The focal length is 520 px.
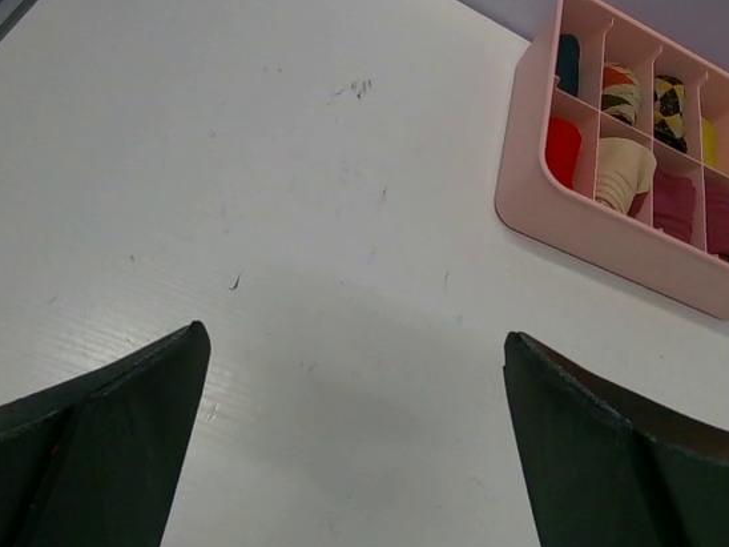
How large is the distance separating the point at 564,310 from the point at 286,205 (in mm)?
254

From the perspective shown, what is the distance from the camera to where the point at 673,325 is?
0.485 meters

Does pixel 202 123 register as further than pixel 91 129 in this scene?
Yes

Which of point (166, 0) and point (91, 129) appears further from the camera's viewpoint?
point (166, 0)

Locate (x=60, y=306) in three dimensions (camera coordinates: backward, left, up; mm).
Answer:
(-326, 189, -21)

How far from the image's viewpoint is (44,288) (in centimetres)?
32.7

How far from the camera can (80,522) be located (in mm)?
87

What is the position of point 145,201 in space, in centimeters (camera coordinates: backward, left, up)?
(-36.7, 15.3, 5.0)

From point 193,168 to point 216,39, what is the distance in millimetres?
125

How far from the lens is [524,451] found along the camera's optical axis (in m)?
0.129

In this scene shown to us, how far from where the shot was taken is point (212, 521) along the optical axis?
12.26 inches

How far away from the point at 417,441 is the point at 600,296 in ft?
0.744

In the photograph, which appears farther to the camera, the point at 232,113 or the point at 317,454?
the point at 232,113

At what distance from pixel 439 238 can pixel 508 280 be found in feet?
0.230

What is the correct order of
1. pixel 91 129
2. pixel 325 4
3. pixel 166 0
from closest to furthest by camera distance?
pixel 91 129 < pixel 166 0 < pixel 325 4

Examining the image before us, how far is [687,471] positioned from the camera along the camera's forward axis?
0.061 metres

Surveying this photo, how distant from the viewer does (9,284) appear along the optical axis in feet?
1.056

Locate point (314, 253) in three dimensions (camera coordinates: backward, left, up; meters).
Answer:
(-0.393, 0.037, 0.015)

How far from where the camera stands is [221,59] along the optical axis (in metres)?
0.428

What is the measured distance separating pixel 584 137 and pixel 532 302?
6.06 inches

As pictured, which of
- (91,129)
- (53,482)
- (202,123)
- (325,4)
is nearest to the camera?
(53,482)

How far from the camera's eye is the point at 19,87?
1.204ft

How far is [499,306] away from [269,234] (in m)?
0.195
